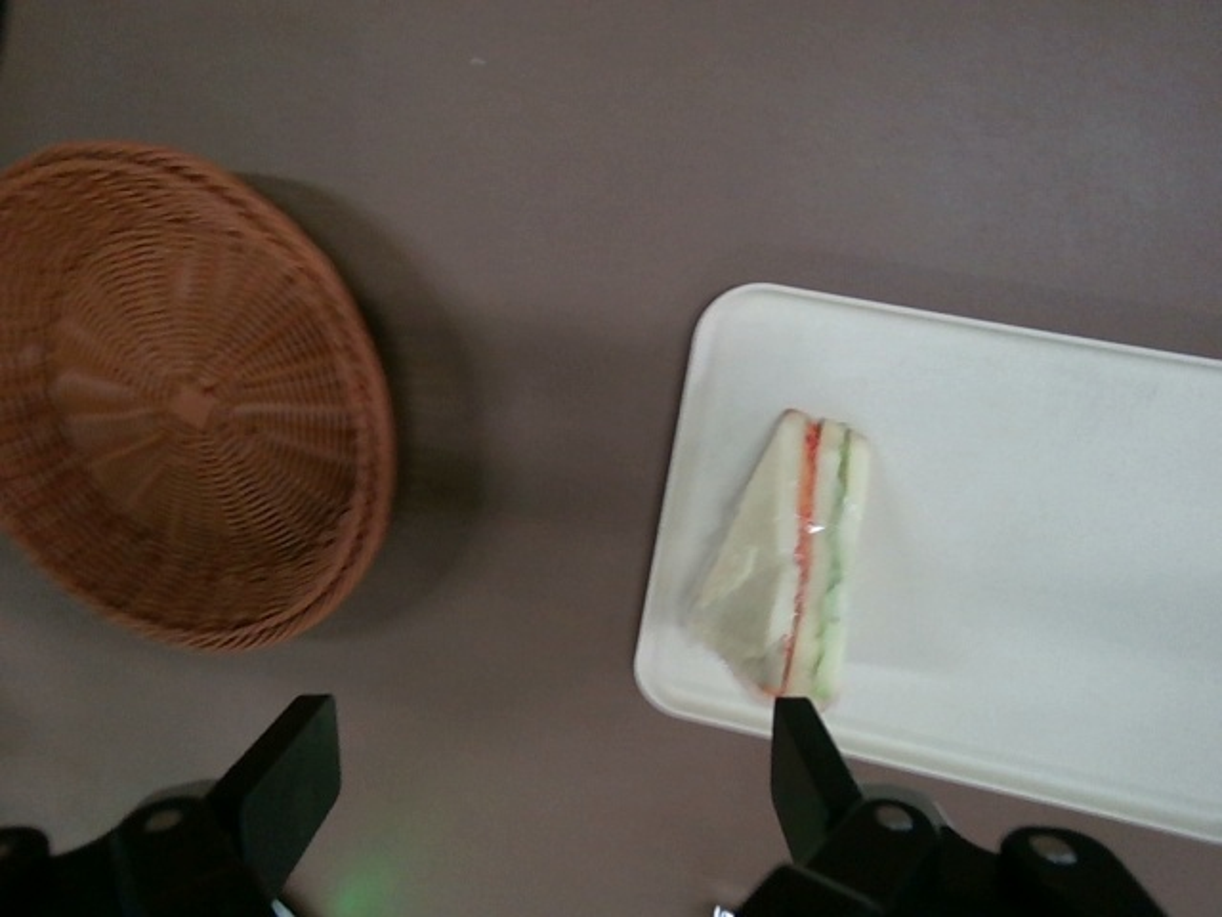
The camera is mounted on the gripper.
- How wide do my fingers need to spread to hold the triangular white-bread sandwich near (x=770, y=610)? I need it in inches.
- 2.8 in
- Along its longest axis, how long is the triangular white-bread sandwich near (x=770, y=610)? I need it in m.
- 0.146 m
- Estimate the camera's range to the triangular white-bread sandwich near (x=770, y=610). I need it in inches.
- 15.7 in
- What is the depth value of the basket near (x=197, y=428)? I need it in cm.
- 45.6 cm
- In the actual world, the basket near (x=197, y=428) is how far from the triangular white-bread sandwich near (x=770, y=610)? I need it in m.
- 0.362 m
